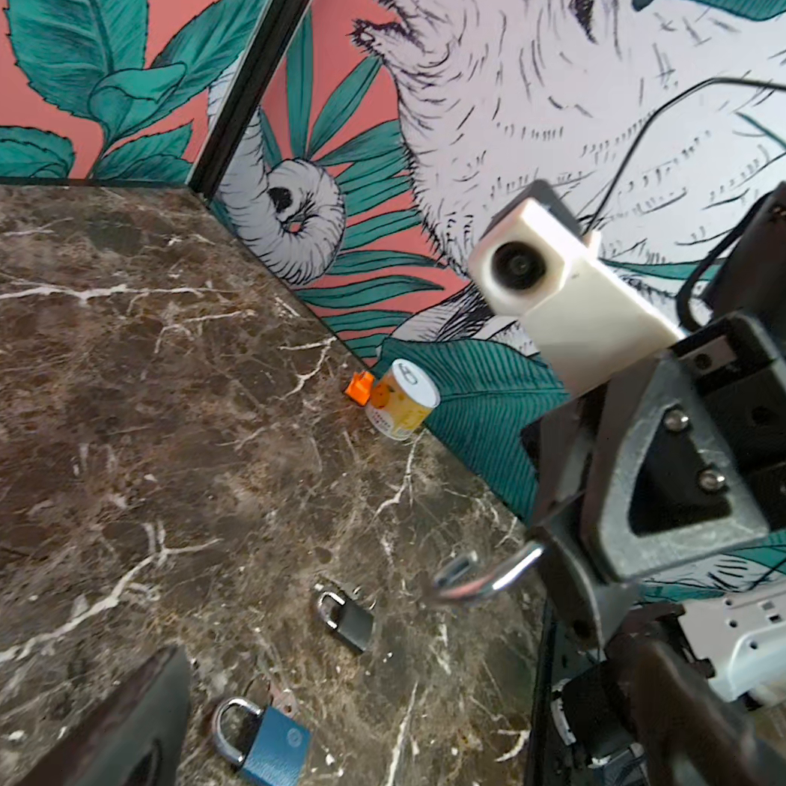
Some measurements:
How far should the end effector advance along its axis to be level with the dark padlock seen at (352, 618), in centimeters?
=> 22.4 centimeters
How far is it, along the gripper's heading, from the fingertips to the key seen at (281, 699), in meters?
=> 0.156 meters
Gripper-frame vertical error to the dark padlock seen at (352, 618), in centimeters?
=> 25.4 centimeters down
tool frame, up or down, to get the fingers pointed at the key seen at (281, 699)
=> Down
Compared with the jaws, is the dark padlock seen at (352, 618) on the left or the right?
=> Left
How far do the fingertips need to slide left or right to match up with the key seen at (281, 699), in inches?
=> 3.2 inches to the left
